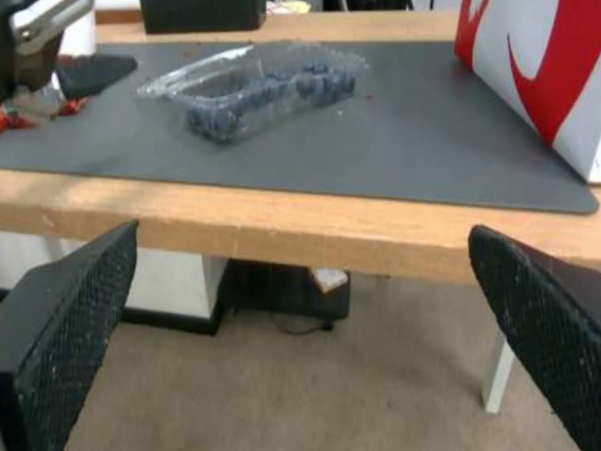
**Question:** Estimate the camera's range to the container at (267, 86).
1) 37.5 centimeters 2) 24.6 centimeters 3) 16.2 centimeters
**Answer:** 1

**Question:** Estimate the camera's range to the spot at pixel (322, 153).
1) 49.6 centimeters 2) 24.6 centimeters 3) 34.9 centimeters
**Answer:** 3

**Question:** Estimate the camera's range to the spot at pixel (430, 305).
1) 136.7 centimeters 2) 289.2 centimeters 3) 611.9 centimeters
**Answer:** 1

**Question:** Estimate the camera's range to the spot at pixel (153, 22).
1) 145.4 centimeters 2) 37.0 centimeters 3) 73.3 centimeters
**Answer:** 3

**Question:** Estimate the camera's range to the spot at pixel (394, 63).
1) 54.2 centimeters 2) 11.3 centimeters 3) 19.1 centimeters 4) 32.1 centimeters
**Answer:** 1

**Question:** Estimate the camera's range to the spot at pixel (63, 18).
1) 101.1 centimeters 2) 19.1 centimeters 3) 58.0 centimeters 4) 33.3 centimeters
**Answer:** 2

